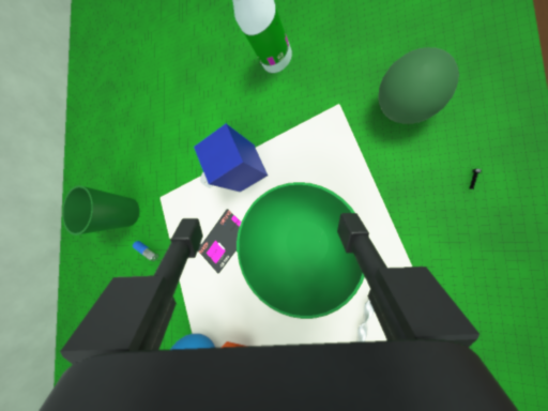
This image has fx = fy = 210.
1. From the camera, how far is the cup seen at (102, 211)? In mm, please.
321 millimeters
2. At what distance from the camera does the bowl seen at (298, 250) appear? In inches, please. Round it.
11 inches
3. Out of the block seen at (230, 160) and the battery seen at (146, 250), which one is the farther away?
the battery
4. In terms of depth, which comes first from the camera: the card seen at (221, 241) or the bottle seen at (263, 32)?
the bottle
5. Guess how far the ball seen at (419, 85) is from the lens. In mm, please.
186 millimeters
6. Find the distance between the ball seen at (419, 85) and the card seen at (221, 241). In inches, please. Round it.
12 inches
